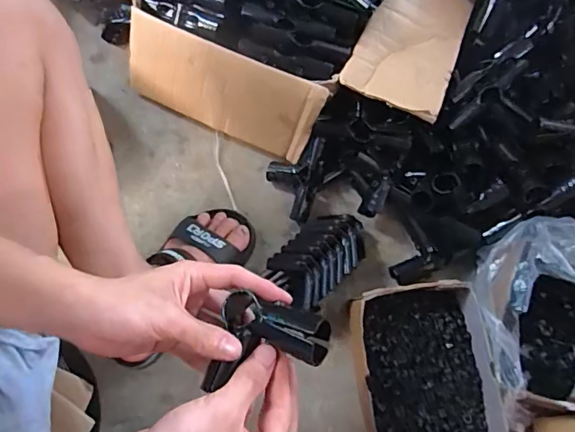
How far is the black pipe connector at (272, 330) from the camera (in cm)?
36.1
